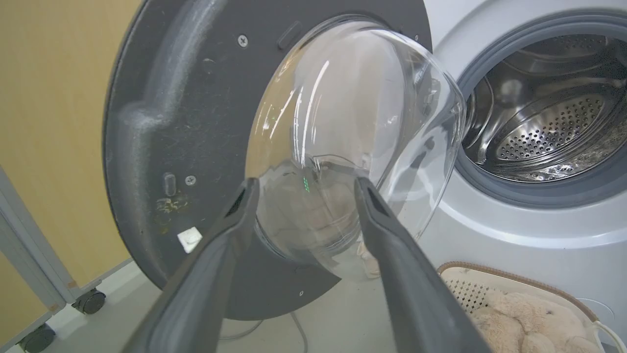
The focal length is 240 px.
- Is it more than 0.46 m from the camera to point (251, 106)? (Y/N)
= N.
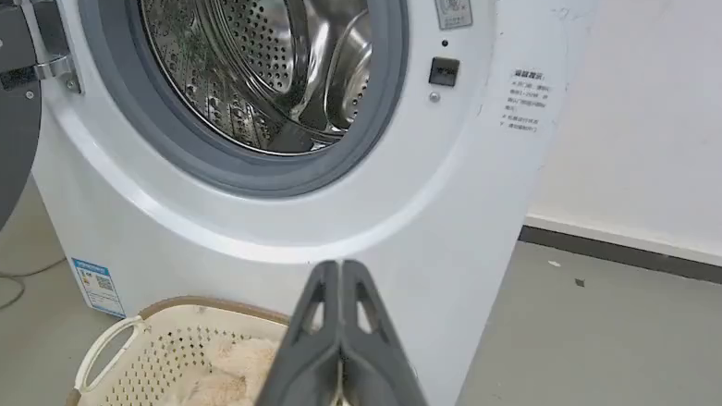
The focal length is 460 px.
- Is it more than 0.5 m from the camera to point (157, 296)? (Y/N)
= Y.
